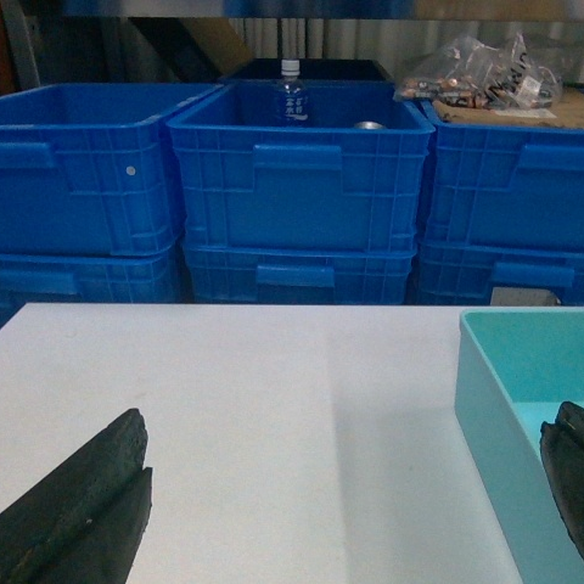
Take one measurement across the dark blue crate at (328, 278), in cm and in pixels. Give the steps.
Physical size ≈ 29.1 cm
Opposite edges: (191, 274), (405, 281)
Size in pixels = sqrt((405 - 191)^2 + (281 - 274)^2) = 214 px
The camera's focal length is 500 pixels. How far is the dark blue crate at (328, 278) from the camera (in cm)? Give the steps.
Depth = focal length * physical size / size in pixels = 500 * 29.1 / 214 = 68.0 cm
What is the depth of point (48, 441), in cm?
42.8
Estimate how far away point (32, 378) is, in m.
0.500
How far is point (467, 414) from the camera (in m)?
0.415
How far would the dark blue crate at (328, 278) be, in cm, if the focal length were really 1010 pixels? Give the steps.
Depth = focal length * physical size / size in pixels = 1010 * 29.1 / 214 = 137.3 cm
